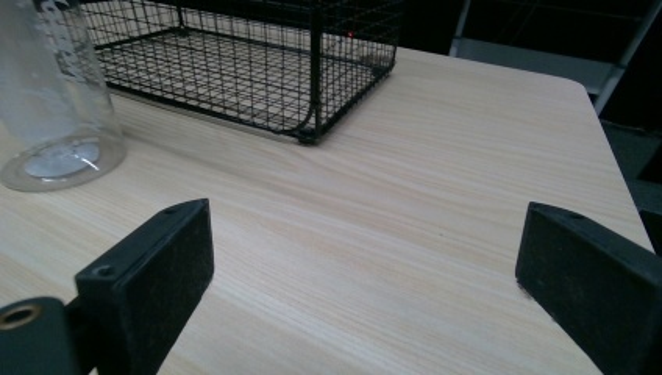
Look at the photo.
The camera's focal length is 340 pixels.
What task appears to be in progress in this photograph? No specific task is evident, as the gripper is open and holds nothing above the table.
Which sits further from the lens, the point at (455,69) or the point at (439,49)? the point at (439,49)
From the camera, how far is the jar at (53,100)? 18 centimeters
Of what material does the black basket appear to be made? Black metal wire mesh
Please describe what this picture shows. The picture shows the two dark fingers of an open gripper over a light wood-grain table, with a black wire basket at the back and a clear, transparent container at the left.
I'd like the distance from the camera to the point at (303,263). 17 centimeters
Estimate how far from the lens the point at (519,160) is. 27 centimeters
